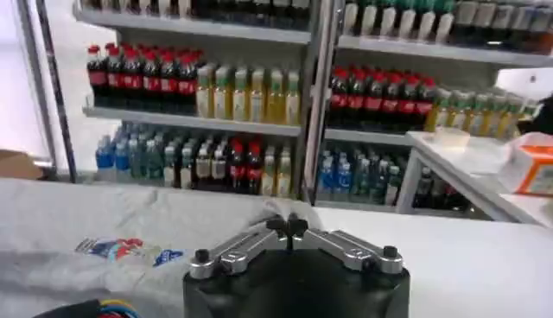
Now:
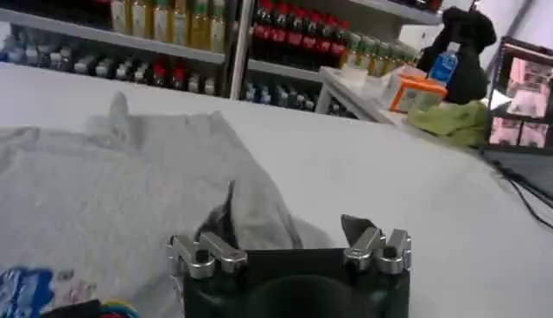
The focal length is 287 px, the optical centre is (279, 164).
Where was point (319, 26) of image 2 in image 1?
[400, 87]
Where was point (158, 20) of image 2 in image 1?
[237, 102]
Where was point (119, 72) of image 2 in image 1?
[201, 151]
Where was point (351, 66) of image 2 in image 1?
[445, 129]
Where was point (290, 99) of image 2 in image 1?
[372, 166]
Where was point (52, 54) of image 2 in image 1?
[148, 141]
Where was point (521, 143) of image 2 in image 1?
out of view
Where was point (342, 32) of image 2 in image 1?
[428, 90]
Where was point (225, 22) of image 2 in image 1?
[299, 96]
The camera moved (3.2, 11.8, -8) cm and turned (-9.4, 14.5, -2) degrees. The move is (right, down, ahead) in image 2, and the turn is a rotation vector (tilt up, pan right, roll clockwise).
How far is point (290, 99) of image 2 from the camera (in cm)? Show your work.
Match in image 1: (372, 166)
Lens distortion: small
Corrected for the turn = (372, 166) rotated by (9.4, -14.5, 2) degrees = (297, 121)
Parallax in y = 121 - 99 = 22 px
Pixels from centre = 121 - 164 = -43 px
Depth = (focal length * move down - pixels from centre * move ahead) / parallax = (287 * 11.8 - (-43) * (-8)) / 22 = (3386.6 - 344) / 22 = 3042.6 / 22 = 138.3 cm
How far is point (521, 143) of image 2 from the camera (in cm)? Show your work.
Match in image 1: out of view, so can't triangulate
Depth: about 66.5 cm
